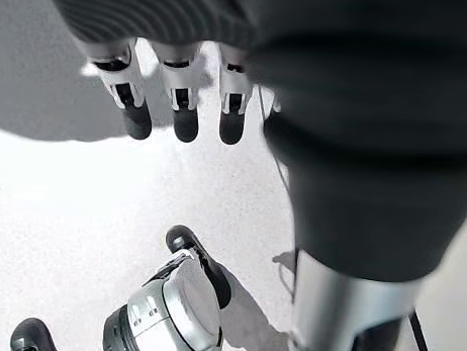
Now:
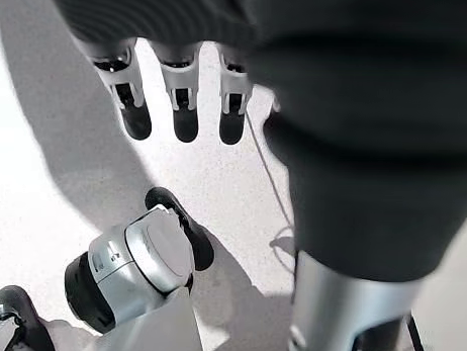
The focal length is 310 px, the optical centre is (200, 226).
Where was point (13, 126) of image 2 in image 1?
[44, 165]
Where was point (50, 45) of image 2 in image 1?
[83, 90]
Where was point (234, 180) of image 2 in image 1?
[252, 220]
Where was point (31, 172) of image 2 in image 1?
[58, 208]
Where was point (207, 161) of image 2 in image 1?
[227, 201]
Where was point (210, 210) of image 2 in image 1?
[228, 249]
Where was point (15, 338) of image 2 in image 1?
out of view
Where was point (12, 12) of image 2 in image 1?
[50, 59]
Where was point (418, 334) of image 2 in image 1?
out of view
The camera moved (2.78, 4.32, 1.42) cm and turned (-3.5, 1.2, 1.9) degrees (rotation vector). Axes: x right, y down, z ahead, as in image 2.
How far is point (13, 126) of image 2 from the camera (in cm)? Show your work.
Same point in image 1: (44, 165)
Lens distortion: too large to triangulate
Depth ~ 66.7 cm
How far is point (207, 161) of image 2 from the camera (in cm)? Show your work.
Same point in image 1: (227, 201)
Lens distortion: small
With the camera's turn undone = (227, 201) rotated by (3.5, -1.2, -1.9) degrees = (219, 181)
Disparity in y = 181 - 161 = 20 px
Pixels from centre = 181 - 226 = -45 px
Depth = (focal length * move down - pixels from centre * move ahead) / disparity = (310 * 4.32 - (-45) * 1.42) / 20 = (1339.2 - (-63.9)) / 20 = 1403.1 / 20 = 70.2 cm
